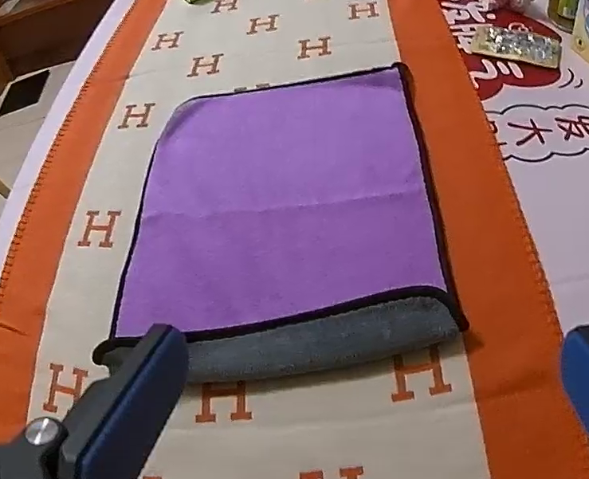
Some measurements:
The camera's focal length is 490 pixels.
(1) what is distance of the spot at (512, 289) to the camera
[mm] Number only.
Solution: 371
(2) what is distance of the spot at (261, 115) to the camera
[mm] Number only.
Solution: 538
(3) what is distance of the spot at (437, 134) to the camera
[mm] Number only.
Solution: 485
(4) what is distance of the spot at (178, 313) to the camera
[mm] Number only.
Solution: 410
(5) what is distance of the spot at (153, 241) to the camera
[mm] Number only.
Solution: 459
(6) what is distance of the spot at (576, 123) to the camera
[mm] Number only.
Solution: 464
